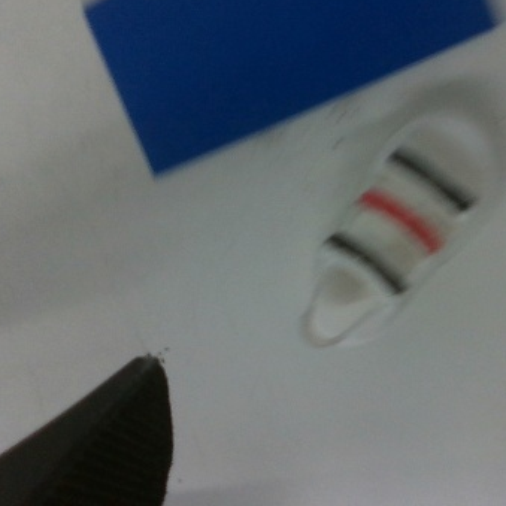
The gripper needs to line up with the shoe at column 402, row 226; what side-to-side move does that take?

Right: 1.9 cm.

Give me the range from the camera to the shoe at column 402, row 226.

26.4 cm.

